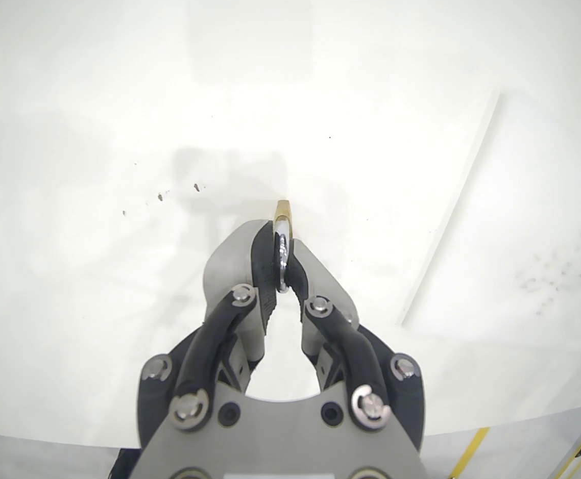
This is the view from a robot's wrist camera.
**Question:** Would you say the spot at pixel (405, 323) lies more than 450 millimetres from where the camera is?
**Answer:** no

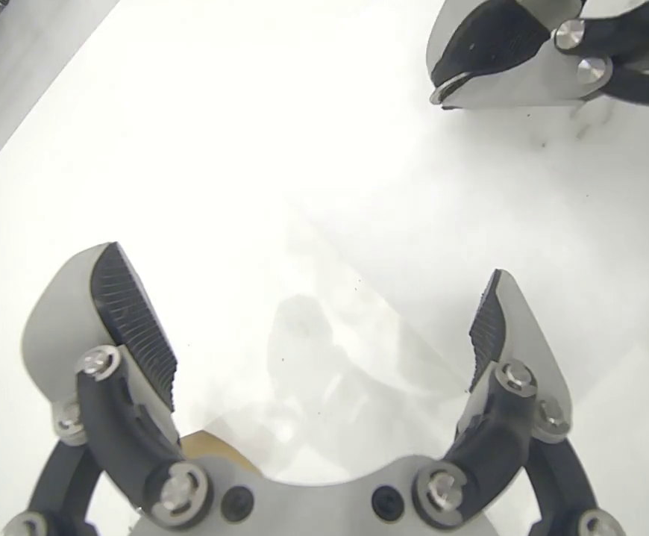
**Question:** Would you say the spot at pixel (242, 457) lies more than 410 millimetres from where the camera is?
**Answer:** no

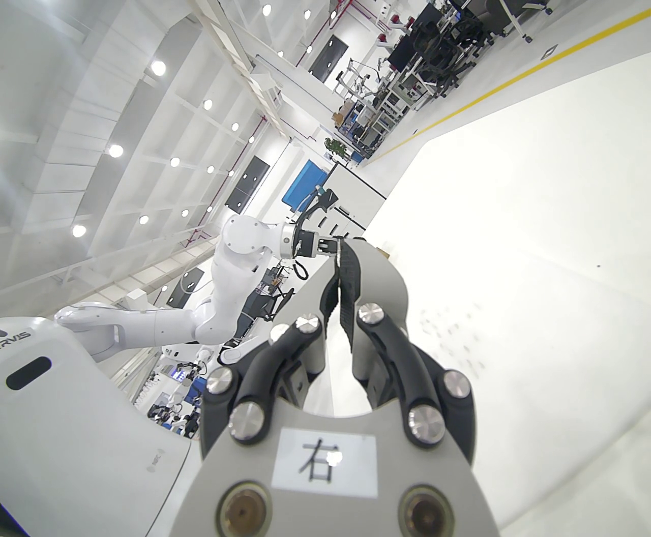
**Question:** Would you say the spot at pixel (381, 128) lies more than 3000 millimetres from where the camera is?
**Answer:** yes

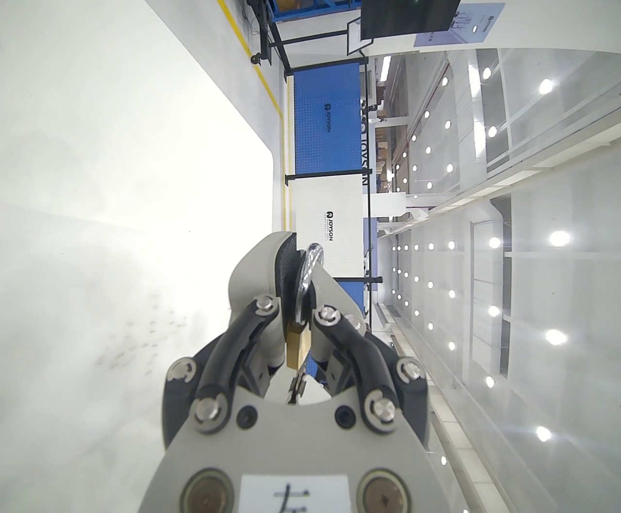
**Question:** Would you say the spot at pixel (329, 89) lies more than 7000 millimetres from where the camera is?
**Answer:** no

